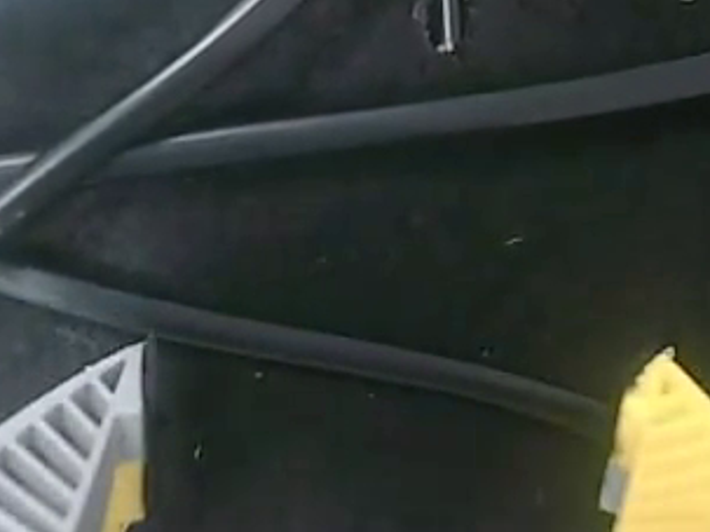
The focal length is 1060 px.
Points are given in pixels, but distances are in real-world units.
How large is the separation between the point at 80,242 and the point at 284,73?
3.2 cm

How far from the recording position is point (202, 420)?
0.133 m

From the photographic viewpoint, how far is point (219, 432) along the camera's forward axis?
13.3cm

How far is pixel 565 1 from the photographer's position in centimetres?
13.1

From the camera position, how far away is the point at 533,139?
133mm

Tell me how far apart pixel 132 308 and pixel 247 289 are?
1.4cm

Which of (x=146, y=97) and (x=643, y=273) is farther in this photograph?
(x=643, y=273)

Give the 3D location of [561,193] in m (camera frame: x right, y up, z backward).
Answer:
(0.025, 0.009, -0.135)

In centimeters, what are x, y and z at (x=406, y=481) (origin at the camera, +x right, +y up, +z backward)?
(0.6, -2.7, -13.8)

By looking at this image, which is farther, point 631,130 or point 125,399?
point 631,130

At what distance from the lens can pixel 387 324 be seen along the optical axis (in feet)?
0.440

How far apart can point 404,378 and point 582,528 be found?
3.1cm

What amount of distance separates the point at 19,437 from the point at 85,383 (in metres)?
0.011

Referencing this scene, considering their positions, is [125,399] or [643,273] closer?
[125,399]

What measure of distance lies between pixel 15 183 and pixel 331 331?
0.043 meters

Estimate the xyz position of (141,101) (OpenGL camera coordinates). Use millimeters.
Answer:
(-23, 17, -111)

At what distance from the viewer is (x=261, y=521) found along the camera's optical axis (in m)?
0.136

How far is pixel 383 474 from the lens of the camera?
0.137 m

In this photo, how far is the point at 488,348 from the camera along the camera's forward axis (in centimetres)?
13.7

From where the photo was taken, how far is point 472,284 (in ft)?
0.443

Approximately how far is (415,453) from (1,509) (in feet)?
0.189
